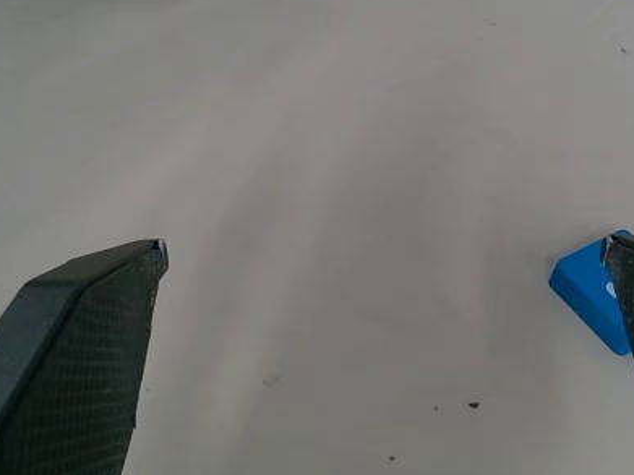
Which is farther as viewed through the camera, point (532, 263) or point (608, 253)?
point (532, 263)

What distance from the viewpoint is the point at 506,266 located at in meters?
0.194

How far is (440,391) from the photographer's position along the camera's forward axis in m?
0.166

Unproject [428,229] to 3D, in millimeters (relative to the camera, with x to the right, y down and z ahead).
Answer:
(36, -3, 205)

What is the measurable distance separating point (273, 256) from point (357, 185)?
4.2 cm

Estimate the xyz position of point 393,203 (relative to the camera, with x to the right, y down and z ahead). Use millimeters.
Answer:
(26, -11, 213)

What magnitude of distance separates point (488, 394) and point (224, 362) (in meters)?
0.071

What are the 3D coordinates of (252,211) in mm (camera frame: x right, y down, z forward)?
(-21, -9, 212)

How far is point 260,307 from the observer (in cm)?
18.7

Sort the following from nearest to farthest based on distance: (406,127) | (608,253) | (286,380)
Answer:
(608,253) < (286,380) < (406,127)

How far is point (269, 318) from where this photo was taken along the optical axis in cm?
18.4

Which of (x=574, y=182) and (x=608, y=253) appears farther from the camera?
(x=574, y=182)

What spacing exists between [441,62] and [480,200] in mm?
85

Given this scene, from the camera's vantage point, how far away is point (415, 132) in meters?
0.239

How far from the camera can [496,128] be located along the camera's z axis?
0.788 feet

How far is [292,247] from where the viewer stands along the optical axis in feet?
0.660

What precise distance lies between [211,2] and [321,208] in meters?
0.146

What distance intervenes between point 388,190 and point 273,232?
0.139 ft

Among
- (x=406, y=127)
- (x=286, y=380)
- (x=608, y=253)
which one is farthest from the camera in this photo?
(x=406, y=127)

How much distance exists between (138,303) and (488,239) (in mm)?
136

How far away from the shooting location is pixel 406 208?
21.2 centimetres

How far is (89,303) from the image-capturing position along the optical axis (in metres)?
0.075
